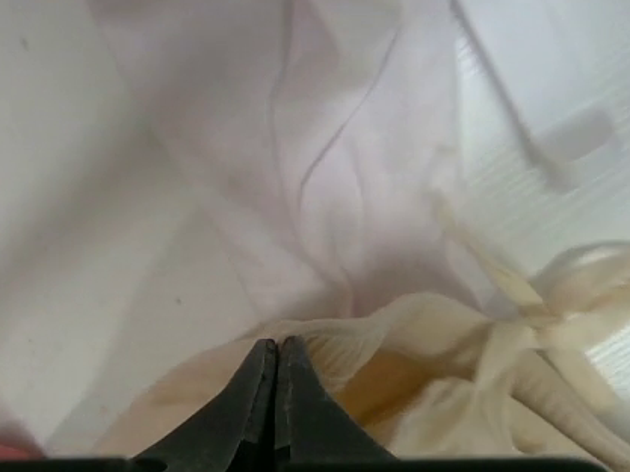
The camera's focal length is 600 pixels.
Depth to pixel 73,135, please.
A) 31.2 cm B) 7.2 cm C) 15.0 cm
A
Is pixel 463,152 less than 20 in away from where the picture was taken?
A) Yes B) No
A
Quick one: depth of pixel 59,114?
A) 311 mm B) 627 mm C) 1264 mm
A
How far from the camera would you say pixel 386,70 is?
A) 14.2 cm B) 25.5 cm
B
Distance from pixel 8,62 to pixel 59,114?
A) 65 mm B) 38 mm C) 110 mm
B
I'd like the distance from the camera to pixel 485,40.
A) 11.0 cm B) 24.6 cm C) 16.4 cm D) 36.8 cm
B
